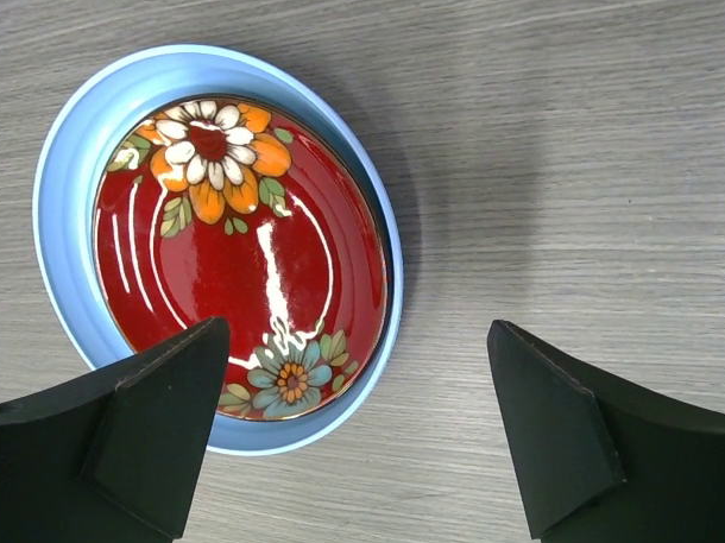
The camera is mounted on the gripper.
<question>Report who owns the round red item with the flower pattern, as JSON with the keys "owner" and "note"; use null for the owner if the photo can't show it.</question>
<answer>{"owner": null, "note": "The photo can't show who owns it."}</answer>
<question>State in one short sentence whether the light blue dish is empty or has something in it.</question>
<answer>The light blue dish has something in it.</answer>
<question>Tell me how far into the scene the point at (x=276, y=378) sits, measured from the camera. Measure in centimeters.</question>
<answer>23.4</answer>
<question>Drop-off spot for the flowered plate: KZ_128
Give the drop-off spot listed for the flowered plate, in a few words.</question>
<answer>Drop-off spot KZ_128</answer>
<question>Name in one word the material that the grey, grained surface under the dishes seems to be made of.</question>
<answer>Wood</answer>
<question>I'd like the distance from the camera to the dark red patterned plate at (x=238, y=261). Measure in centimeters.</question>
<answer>22.6</answer>
